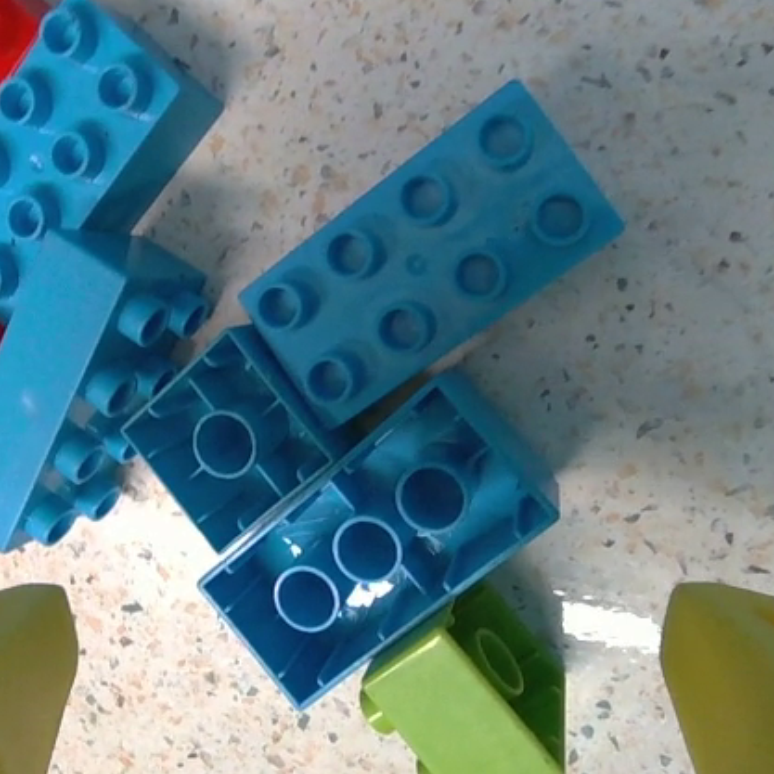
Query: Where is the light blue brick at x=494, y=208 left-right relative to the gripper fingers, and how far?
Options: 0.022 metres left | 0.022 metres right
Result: 0.022 metres right
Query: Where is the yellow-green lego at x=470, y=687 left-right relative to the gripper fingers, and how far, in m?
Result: 0.018 metres right.
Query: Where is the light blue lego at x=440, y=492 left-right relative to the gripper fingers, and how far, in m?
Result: 0.014 metres right.
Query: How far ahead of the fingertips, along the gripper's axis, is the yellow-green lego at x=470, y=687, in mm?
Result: 15 millimetres.
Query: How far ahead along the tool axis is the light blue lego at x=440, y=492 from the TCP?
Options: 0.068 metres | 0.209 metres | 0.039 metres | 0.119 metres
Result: 0.039 metres
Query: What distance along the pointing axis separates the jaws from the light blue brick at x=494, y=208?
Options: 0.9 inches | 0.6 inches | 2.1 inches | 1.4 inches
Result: 2.1 inches
